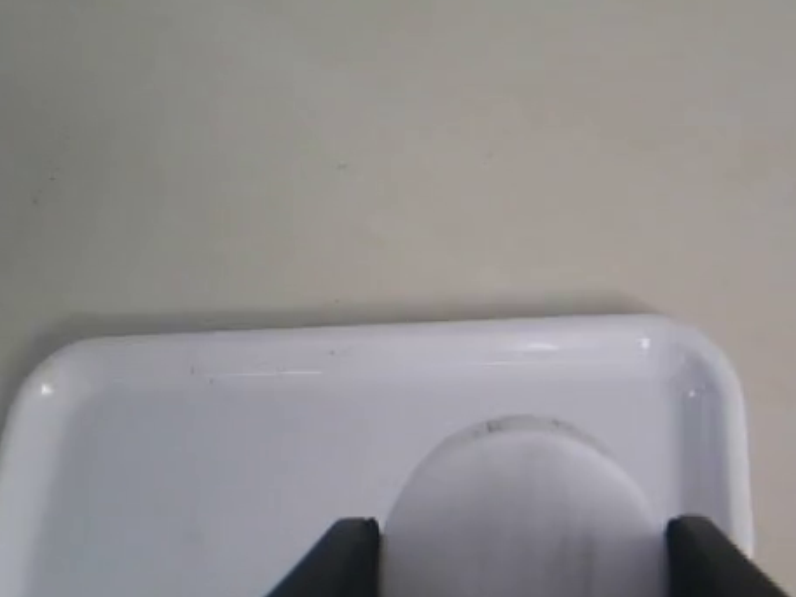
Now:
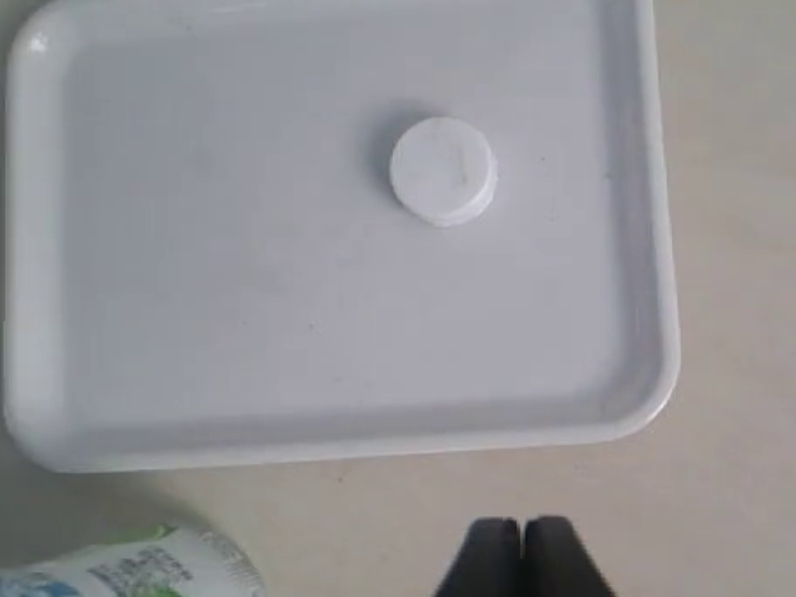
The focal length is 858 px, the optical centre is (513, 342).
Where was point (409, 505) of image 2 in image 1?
out of view
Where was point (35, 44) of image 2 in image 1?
[44, 388]
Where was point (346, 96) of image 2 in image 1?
[368, 483]
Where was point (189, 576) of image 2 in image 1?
out of view
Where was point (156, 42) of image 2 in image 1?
[172, 396]
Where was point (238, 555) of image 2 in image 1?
out of view
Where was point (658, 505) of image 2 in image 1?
out of view
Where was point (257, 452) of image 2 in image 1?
out of view
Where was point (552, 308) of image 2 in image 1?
out of view
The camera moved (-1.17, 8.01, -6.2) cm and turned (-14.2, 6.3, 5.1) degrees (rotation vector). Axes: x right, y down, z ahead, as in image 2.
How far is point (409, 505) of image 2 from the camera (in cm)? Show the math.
Same point in image 1: out of view, so can't triangulate
Depth by eye ≈ 32.5 cm
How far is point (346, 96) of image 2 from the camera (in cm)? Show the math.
Same point in image 1: (368, 483)
Lens distortion: small
Without the rotation = (368, 483) rotated by (14.2, -6.3, -5.1) degrees = (275, 287)
Parallax in y = 287 - 96 = 191 px
Pixels from centre = 287 - 342 = -55 px
Depth = (focal length · move down - pixels from centre · move ahead) / parallax = (858 · 8.01 - (-55) · (-6.2)) / 191 = (6872.58 - 341) / 191 = 6531.58 / 191 = 34.2 cm
